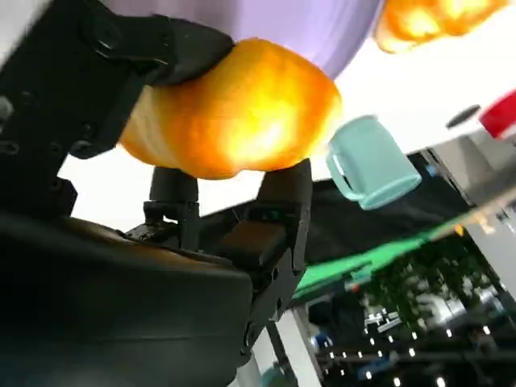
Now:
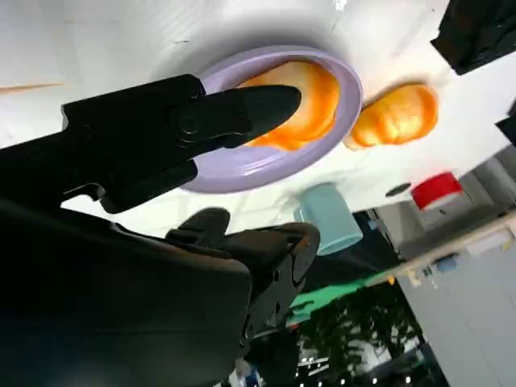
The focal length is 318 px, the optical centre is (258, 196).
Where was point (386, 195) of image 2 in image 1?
[447, 127]
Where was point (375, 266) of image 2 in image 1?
[438, 216]
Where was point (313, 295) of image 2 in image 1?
[369, 255]
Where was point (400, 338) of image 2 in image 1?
[473, 288]
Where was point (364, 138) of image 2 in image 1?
[407, 25]
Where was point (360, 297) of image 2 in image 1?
[424, 251]
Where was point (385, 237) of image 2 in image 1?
[449, 182]
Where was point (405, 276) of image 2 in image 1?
[476, 224]
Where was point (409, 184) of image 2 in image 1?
[478, 107]
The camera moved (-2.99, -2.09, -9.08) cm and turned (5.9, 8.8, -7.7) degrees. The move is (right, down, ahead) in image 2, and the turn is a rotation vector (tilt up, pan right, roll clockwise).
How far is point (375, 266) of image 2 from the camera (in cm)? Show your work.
Same point in image 1: (438, 216)
Lens distortion: small
With the camera's turn undone = (438, 216) rotated by (-5.9, -8.8, 7.7) degrees = (374, 266)
Parallax in x = 374 - 375 = -1 px, too small to triangulate
Estimated depth: about 110.9 cm
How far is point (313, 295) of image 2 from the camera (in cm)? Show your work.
Same point in image 1: (369, 255)
Lens distortion: small
With the camera's turn undone = (369, 255) rotated by (-5.9, -8.8, 7.7) degrees = (308, 298)
Parallax in x = 308 - 313 = -5 px, too small to triangulate
Estimated depth: about 102.0 cm
